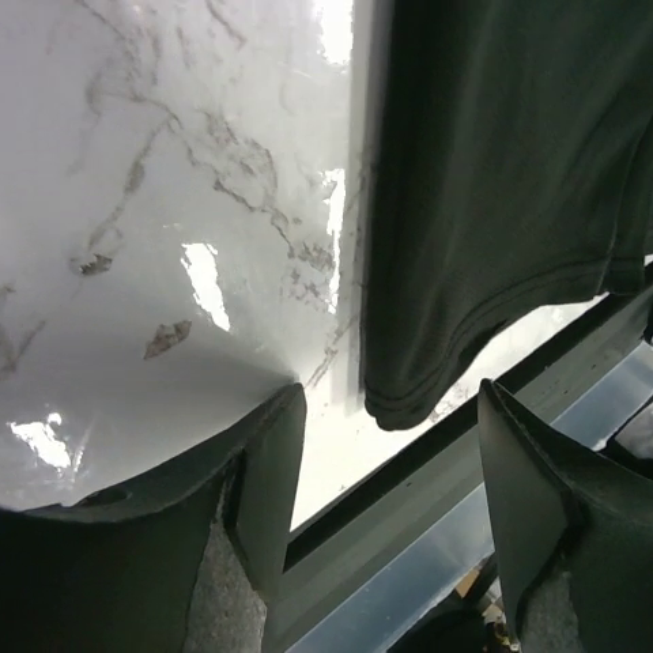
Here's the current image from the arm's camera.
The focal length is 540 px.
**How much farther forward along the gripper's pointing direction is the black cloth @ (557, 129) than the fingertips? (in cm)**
5.5

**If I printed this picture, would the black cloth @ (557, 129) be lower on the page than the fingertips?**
no

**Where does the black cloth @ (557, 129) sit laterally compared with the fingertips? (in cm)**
4.7 right

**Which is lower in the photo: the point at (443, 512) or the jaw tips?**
the point at (443, 512)

